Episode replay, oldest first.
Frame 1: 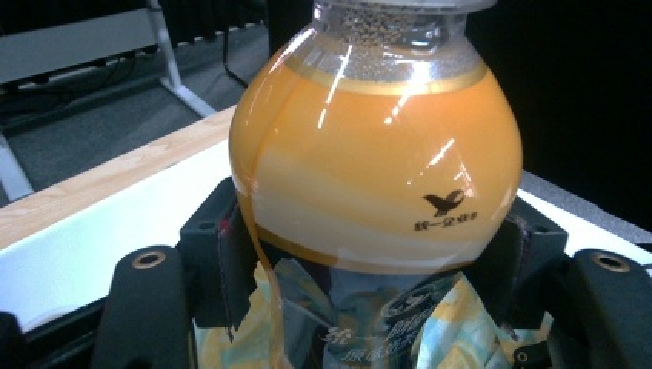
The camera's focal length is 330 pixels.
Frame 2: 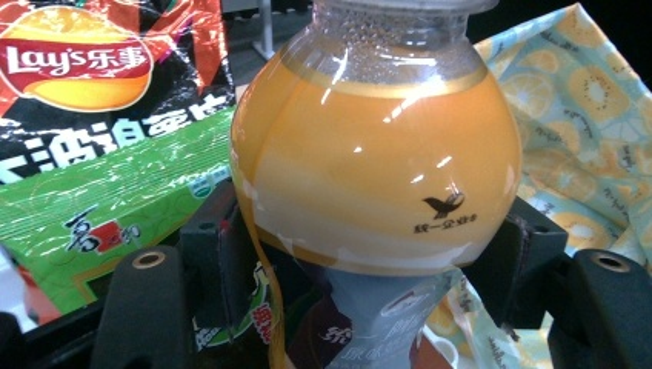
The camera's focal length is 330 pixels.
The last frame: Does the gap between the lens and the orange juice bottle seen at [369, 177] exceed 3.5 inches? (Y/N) N
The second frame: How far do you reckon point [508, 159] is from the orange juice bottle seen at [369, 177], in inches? 1.2 inches
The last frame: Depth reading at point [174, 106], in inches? 6.7 inches
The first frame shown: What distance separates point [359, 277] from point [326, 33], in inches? 1.9 inches
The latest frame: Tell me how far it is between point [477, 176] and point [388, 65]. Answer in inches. 1.0 inches
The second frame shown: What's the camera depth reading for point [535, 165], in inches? 13.1 inches
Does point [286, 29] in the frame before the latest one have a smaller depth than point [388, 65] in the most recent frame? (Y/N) N
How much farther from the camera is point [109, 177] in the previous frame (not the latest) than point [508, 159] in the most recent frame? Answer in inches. 12.7 inches
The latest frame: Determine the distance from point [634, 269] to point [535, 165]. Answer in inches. 12.2 inches
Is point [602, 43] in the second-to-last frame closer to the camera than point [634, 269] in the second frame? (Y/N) N
